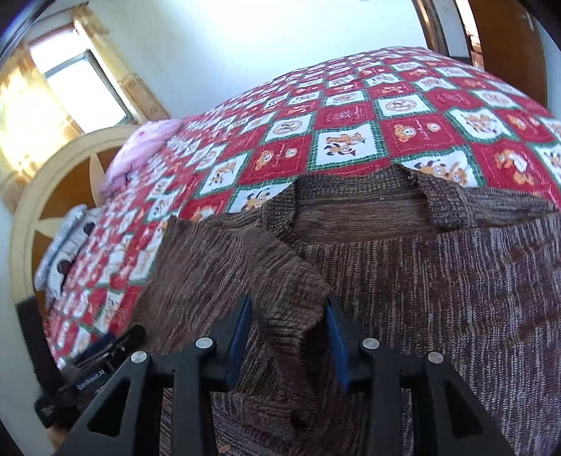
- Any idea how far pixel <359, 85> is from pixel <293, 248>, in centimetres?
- Around 45.1 cm.
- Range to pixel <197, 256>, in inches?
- Around 8.4 in.
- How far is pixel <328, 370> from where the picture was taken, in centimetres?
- Around 10.3 cm.
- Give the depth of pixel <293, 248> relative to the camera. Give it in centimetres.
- Around 17.4 cm.
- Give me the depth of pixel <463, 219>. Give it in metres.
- Around 0.113 m.
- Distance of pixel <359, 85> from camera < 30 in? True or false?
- True.
